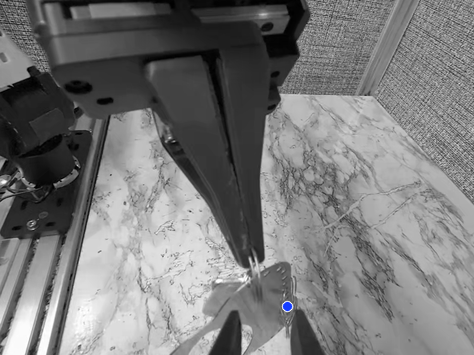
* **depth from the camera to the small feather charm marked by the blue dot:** 11.9 cm
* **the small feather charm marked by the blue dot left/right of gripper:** Right
